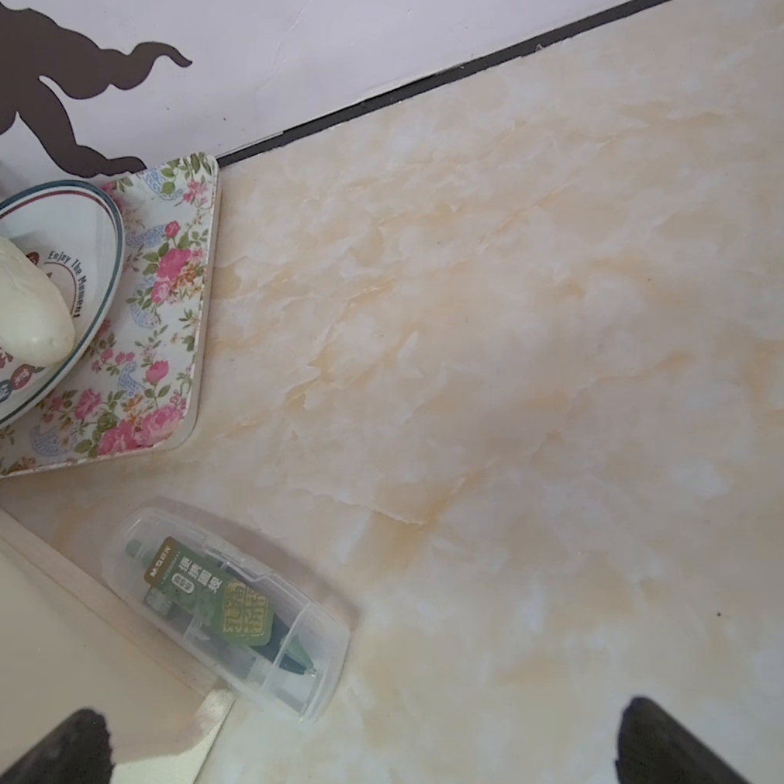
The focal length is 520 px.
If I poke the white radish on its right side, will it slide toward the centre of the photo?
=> no
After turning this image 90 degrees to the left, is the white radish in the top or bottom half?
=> bottom
